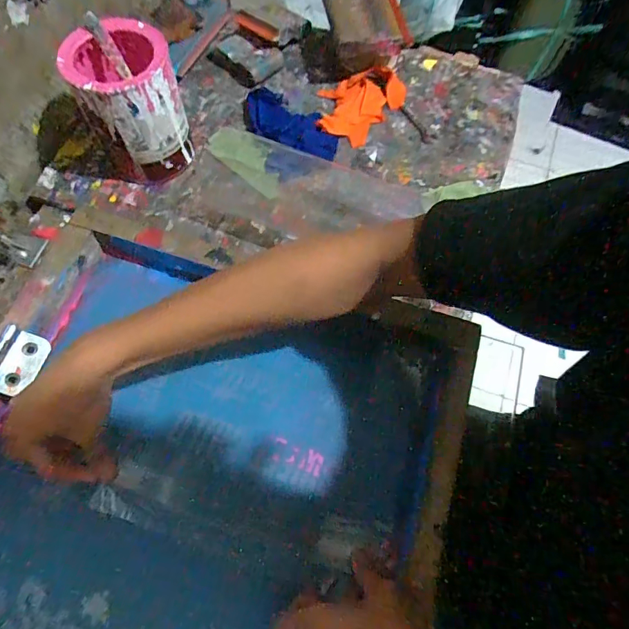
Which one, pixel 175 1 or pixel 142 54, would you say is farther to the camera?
pixel 175 1

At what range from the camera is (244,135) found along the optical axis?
0.593 metres

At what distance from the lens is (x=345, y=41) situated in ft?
1.933

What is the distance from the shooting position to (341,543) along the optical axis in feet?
1.246

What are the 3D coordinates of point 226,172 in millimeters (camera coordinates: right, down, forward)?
(-115, -184, 565)

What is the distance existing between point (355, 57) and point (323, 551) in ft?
2.049

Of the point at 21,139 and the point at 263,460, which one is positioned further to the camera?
the point at 21,139

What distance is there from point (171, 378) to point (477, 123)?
0.539 metres

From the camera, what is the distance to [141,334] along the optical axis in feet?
1.132

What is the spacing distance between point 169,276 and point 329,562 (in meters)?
0.343

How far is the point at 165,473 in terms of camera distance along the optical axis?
0.408 m

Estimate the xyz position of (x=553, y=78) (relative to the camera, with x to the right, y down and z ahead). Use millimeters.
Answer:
(821, -812, 1510)

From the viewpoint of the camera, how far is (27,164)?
1.783 feet

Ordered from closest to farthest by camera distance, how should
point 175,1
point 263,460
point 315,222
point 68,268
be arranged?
1. point 263,460
2. point 68,268
3. point 315,222
4. point 175,1

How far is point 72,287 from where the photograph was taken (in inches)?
18.45

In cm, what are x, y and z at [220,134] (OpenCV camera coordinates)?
(-12.9, -24.5, 59.3)

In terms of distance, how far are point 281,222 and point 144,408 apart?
0.849 ft

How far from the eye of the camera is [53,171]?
21.83 inches

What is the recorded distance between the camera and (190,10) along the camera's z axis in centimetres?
62.5

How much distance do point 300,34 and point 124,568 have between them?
28.02 inches

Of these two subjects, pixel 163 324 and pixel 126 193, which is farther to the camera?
pixel 126 193

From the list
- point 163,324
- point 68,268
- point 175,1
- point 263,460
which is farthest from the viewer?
point 175,1

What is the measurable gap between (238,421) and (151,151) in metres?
0.329
